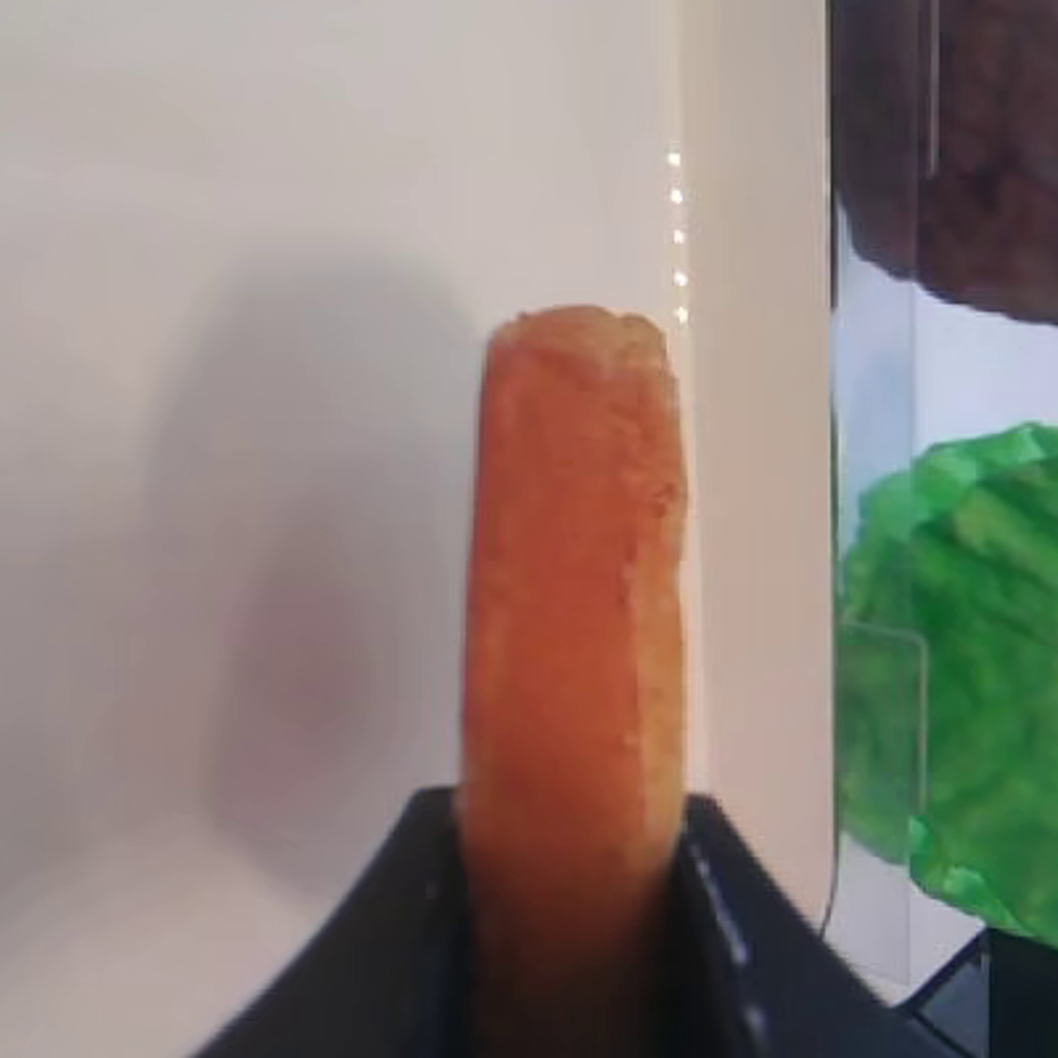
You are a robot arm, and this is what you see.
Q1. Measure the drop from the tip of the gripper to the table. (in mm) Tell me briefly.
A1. The drop is 69 mm.

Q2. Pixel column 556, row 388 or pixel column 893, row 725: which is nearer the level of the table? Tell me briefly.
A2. It's pixel column 893, row 725.

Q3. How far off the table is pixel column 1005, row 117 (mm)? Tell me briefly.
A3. It's 37 mm up.

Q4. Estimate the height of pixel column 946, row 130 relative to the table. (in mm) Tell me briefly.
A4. It's 27 mm up.

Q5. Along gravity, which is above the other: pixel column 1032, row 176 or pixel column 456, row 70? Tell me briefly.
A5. It's pixel column 1032, row 176.

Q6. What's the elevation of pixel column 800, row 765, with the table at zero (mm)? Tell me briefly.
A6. Its height is 15 mm.

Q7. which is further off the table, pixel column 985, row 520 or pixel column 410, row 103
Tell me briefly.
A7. Pixel column 985, row 520 is higher.

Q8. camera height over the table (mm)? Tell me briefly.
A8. The camera is at 146 mm.

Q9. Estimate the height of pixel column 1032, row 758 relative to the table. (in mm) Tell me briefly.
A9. It's 37 mm up.

